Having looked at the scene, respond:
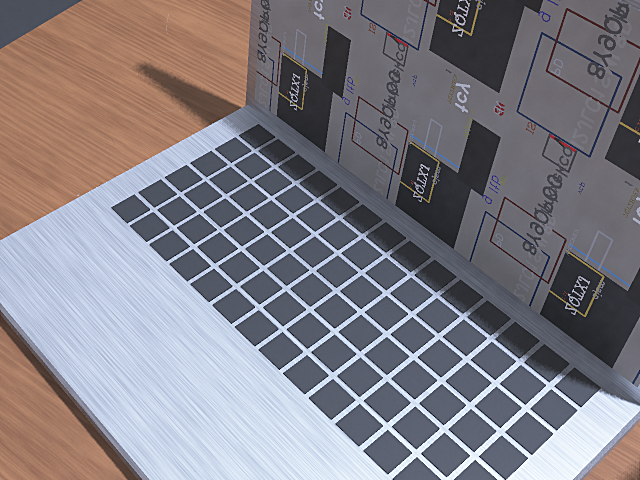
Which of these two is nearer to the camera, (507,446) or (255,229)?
(507,446)

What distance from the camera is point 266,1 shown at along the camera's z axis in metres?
0.514

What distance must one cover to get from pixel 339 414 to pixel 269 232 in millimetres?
123

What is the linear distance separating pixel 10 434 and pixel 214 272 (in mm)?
131

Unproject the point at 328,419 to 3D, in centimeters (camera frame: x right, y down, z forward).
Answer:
(0.4, 8.6, 42.1)

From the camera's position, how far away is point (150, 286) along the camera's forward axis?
47.3cm

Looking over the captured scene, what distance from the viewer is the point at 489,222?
0.454m

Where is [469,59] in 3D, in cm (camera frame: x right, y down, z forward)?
(7.1, -8.6, 41.8)

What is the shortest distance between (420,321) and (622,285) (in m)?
0.105

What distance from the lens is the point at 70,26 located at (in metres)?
0.650

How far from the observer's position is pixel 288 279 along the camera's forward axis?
47.7 centimetres

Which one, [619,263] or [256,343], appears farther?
[256,343]

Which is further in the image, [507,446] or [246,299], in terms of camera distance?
[246,299]

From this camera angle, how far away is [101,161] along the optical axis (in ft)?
1.820

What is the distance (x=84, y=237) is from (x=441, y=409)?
220 millimetres

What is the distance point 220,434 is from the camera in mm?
415

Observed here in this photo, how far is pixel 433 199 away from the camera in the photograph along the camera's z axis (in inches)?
18.85
